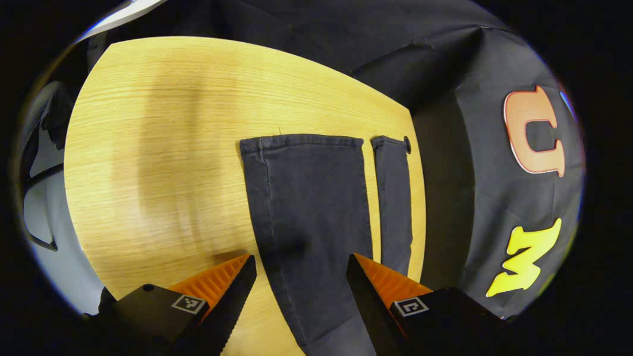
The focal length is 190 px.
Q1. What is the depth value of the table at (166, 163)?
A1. About 109 millimetres from the camera.

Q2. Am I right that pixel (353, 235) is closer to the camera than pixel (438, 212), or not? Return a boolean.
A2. True

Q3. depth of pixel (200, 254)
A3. 120 millimetres or so.

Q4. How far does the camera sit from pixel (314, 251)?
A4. I'd estimate 203 millimetres.

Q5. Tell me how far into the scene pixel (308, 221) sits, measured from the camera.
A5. Approximately 200 millimetres.

